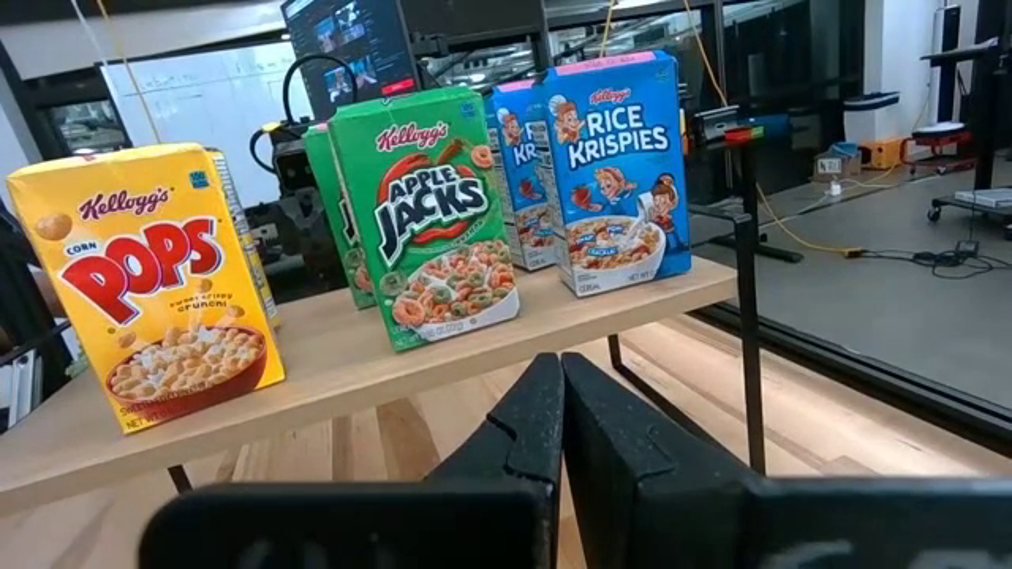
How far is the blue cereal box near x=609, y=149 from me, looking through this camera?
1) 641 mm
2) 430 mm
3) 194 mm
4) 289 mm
4
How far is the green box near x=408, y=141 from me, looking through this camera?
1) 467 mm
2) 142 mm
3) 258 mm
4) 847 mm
3
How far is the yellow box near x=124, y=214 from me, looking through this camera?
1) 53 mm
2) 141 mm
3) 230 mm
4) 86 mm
3
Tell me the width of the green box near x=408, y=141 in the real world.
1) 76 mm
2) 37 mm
1
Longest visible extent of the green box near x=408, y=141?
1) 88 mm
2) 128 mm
2
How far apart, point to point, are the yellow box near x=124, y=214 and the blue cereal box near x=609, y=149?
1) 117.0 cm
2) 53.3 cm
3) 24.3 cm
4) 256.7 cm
3
